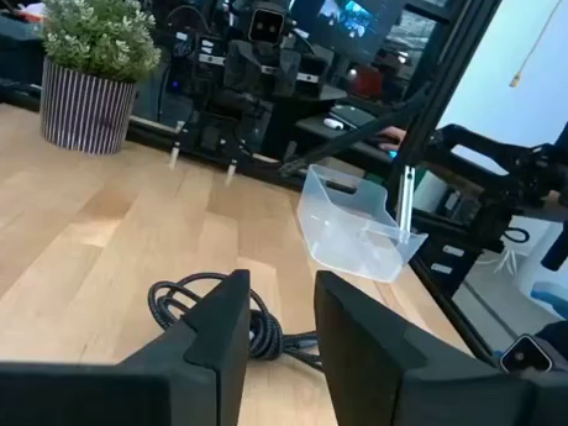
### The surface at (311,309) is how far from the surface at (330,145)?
~15.1 inches

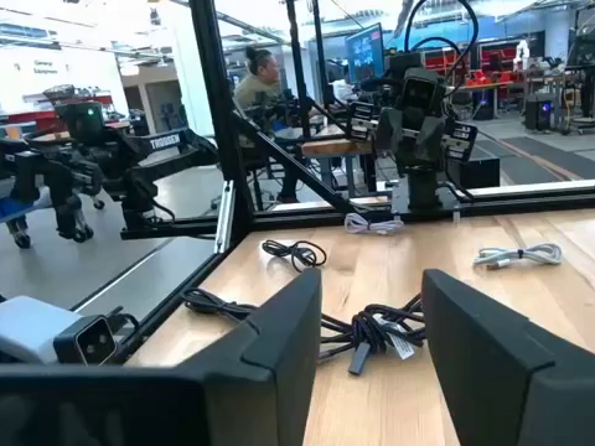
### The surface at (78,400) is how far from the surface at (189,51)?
~203.3 inches

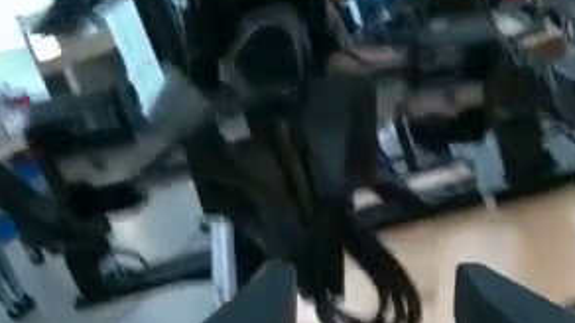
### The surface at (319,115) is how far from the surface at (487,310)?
~5.5 inches

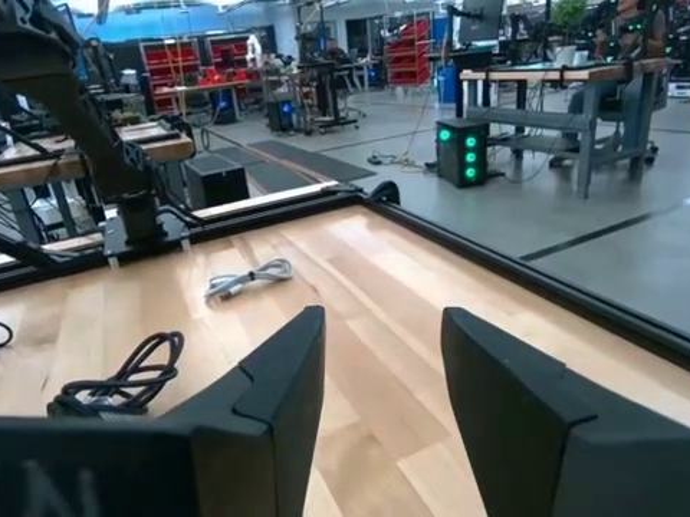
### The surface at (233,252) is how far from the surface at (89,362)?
~10.8 inches

